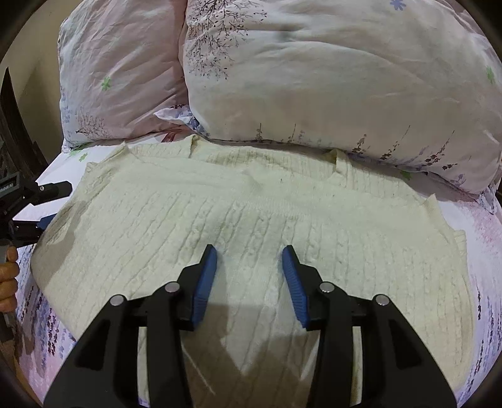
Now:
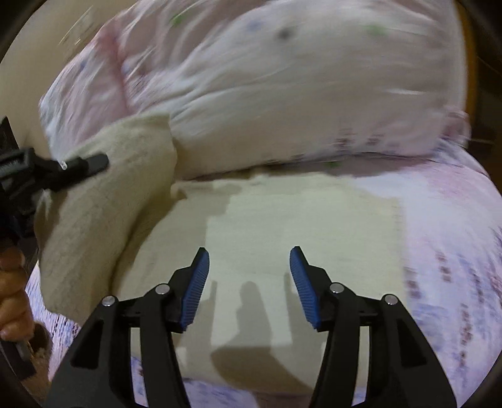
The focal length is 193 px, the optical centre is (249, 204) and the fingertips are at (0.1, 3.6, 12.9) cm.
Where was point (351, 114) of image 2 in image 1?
[452, 137]
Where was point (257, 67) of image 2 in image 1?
[396, 43]
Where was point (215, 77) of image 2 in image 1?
[340, 28]
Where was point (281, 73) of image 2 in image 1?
[417, 65]
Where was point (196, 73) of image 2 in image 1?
[310, 14]
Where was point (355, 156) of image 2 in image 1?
[424, 173]
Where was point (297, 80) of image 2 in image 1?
[428, 80]
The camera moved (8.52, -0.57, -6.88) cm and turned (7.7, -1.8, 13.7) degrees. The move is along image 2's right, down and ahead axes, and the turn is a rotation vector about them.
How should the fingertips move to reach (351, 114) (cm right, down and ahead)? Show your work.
In image 1: (452, 137)
Lens distortion: too large to triangulate
Depth by eye: about 17.9 cm
Right of the camera: about 11.6 cm
Down from the camera: about -10.3 cm
Offset = (right, down, depth) - fingertips = (11.6, -10.3, 17.9) - (0.1, 3.6, 12.9) = (11.5, -13.9, 5.0) cm
Is that point where the fingertips would close? no
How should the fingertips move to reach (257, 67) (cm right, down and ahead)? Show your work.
In image 1: (396, 43)
Lens distortion: too large to triangulate
Depth by eye: about 16.7 cm
Right of the camera: about 0.8 cm
Down from the camera: about -14.7 cm
Offset = (right, down, depth) - fingertips = (0.8, -14.7, 16.7) - (0.1, 3.6, 12.9) = (0.7, -18.3, 3.8) cm
Is that point where the fingertips would close? no
